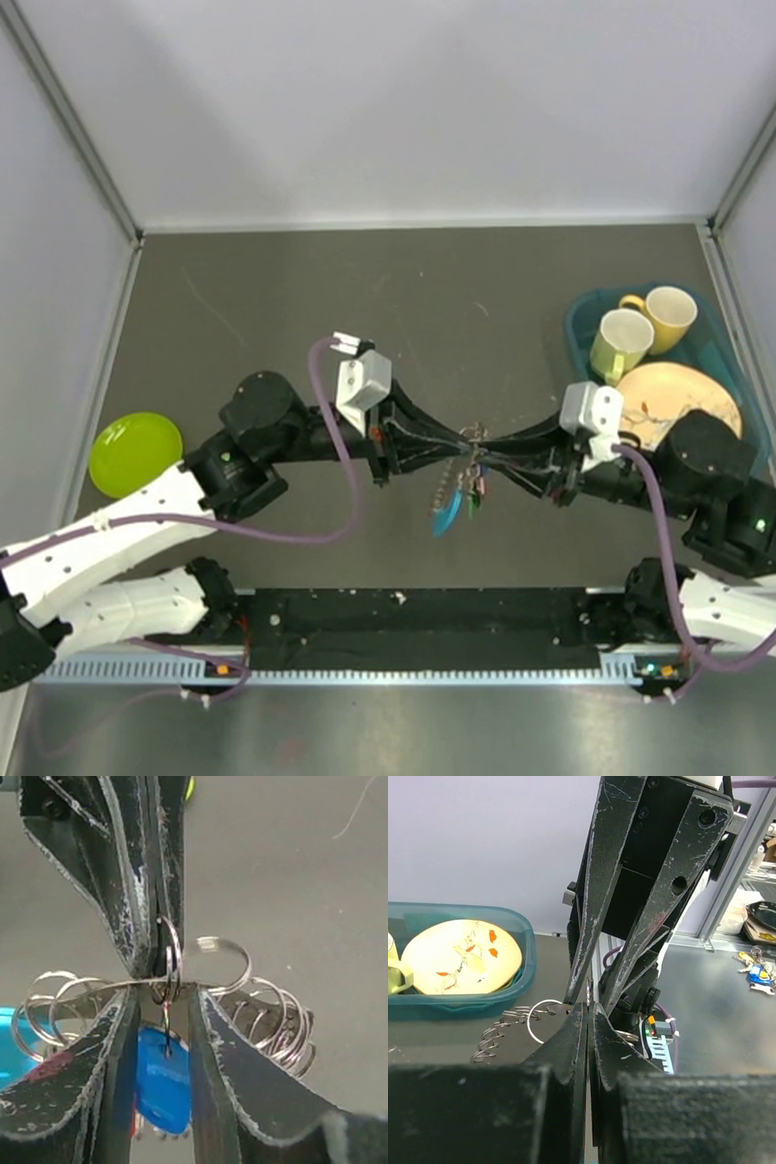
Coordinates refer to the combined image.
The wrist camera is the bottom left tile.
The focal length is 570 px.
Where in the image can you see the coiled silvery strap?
[279, 1012]

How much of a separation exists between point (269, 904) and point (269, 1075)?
0.546 metres

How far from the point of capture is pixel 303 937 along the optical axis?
603 mm

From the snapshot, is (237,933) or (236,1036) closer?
(236,1036)

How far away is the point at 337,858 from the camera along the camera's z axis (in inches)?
26.87

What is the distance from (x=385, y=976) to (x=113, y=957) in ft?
0.914

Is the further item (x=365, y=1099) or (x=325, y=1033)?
(x=325, y=1033)

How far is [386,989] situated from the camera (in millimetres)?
574

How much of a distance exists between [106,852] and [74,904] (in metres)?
0.459

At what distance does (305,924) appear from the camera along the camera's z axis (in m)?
0.614

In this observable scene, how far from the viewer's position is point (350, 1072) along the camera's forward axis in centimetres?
51.5

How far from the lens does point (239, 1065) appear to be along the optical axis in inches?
3.75

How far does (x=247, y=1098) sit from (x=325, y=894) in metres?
0.591

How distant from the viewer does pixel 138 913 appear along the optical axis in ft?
0.462

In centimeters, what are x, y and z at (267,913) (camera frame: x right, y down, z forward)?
(8.1, -6.3, 61.7)

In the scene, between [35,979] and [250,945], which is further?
[250,945]

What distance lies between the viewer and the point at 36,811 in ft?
0.581

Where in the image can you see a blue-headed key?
(164, 1091)

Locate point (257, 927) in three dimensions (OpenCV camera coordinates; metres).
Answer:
(0.068, -0.046, 0.604)
